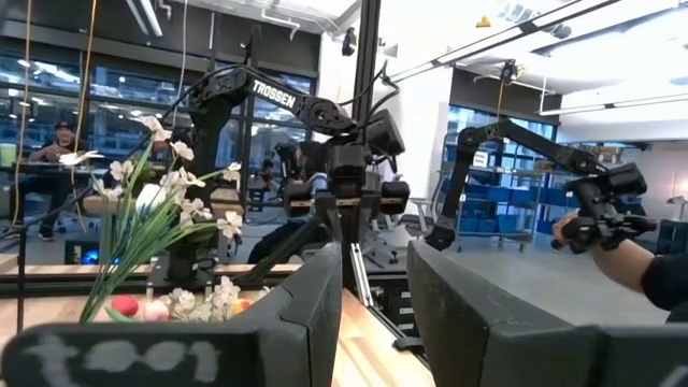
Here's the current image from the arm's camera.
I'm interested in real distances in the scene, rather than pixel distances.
1. Measure the straight-line distance from point [367, 290] to point [29, 162].
4.2 m
2. Checking: how far is point [66, 26] from point [128, 127]?
1.2 m
3. Could you tell me how far apart point [73, 131] and point [161, 103] really are?
1.0 m
